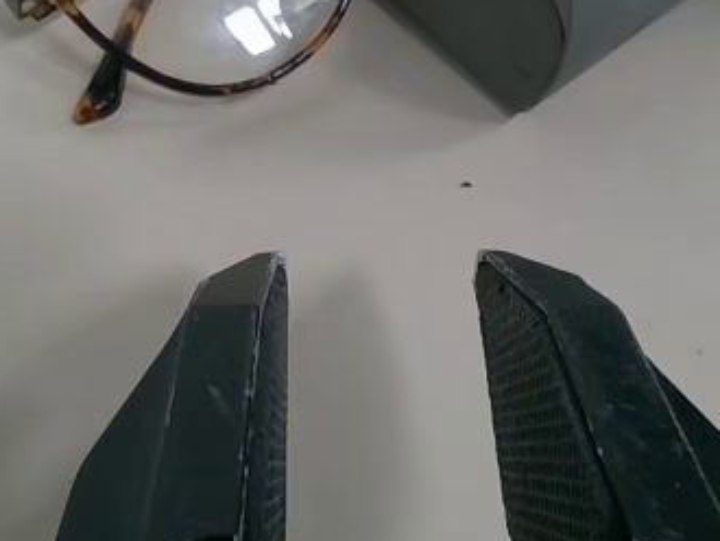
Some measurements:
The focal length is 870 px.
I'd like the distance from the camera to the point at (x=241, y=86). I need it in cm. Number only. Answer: 14.9
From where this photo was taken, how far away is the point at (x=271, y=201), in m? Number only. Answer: 0.141
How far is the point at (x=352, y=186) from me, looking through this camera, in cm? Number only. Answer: 14.4
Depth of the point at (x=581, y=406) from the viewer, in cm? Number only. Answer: 7.1
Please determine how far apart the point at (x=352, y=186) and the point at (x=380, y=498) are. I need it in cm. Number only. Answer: 6.1
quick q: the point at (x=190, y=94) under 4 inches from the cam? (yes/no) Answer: No.
